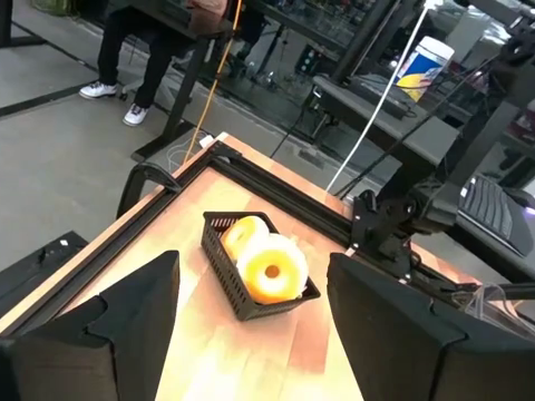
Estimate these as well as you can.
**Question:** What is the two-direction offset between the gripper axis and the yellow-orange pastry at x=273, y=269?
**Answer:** right 56 mm, down 169 mm

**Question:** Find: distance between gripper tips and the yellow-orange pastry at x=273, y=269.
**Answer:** about 341 mm

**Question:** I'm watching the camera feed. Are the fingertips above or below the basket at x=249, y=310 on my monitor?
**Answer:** above

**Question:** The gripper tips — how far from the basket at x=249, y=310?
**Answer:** about 337 mm

